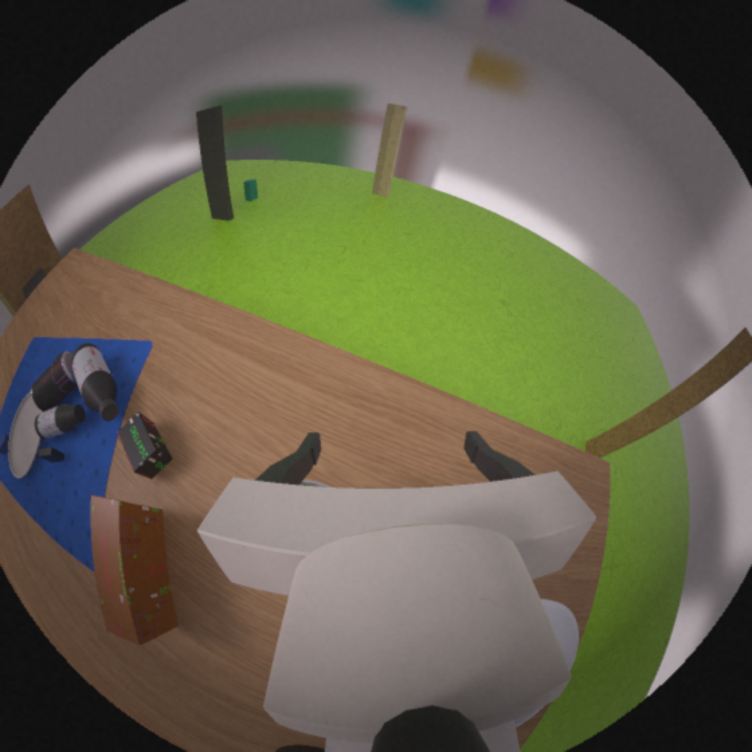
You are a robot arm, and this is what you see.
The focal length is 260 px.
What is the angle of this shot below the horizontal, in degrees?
Approx. 58°.
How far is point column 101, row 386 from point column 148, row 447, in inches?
Approx. 5.6 in.
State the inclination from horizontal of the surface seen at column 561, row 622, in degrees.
Approx. 89°.
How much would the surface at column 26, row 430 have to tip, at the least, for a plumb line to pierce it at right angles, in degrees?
Approx. 0°.
